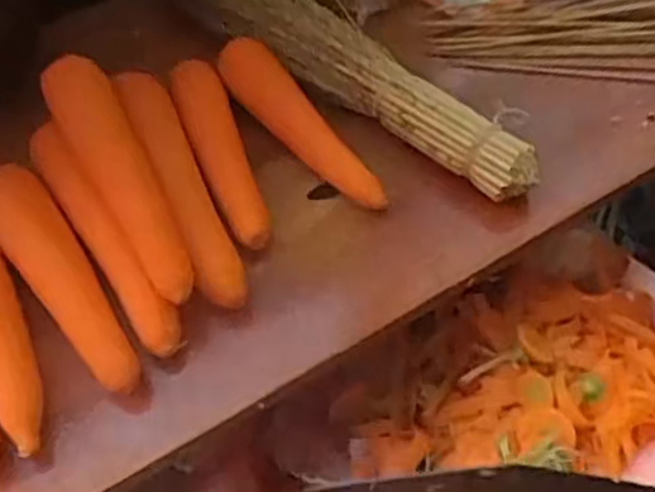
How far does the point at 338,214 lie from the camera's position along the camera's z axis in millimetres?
579

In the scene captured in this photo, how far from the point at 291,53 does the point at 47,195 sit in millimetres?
202

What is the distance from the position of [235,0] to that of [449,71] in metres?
0.175

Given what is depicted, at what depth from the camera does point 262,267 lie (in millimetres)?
558

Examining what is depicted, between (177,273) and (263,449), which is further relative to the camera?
(263,449)

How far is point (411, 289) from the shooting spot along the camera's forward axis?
1.798ft

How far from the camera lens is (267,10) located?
0.614 metres

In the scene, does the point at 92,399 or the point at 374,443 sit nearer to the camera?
the point at 92,399

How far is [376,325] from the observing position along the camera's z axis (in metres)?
0.542

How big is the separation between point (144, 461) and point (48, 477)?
0.191 feet

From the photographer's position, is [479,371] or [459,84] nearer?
[479,371]

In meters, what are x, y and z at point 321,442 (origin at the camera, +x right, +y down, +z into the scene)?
(-0.004, 0.149, 0.627)

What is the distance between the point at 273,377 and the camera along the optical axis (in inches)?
20.58

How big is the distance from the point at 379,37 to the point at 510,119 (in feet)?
0.392

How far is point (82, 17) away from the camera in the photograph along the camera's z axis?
0.687 metres

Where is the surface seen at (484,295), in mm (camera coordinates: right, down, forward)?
(121, 38, 632)

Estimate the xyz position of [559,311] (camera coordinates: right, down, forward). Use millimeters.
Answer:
(174, 49, 615)

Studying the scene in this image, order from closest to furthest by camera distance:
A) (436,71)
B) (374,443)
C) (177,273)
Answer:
(177,273) < (374,443) < (436,71)

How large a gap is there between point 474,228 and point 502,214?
22 millimetres

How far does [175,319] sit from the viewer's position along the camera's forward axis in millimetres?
508

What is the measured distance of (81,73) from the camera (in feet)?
1.747

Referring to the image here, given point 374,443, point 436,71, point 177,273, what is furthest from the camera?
point 436,71

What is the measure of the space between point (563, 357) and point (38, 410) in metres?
0.354
